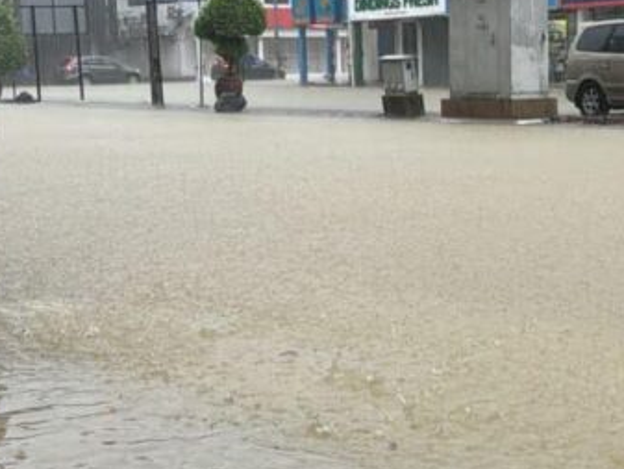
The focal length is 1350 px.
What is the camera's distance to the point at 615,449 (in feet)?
14.0

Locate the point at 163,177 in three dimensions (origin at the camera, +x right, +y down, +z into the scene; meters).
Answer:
(-1.49, -0.59, 14.03)

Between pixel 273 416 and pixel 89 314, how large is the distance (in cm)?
226

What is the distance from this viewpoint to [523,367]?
533cm

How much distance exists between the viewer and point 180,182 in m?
13.4

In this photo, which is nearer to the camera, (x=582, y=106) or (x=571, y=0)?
(x=582, y=106)

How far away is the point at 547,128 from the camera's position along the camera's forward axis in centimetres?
1954

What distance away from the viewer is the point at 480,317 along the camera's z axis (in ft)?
20.6

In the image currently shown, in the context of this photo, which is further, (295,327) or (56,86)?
(56,86)

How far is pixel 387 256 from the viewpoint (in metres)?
8.16

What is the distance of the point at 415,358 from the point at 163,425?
1228 mm

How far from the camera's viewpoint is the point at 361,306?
6668 millimetres

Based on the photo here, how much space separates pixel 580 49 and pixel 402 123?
3.20m

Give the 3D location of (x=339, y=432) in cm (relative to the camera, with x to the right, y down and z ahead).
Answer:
(10, 66, 459)

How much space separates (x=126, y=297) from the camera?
286 inches

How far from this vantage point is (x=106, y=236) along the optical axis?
9.70m

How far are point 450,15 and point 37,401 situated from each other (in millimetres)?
18298

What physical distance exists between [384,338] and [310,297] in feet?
3.51

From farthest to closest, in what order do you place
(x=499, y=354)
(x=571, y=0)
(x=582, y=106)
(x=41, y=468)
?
(x=571, y=0)
(x=582, y=106)
(x=499, y=354)
(x=41, y=468)

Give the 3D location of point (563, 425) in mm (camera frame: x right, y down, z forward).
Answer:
(852, 645, 4546)

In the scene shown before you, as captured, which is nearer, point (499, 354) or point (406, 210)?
point (499, 354)

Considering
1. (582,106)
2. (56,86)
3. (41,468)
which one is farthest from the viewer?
(56,86)

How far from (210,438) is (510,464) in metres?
1.03
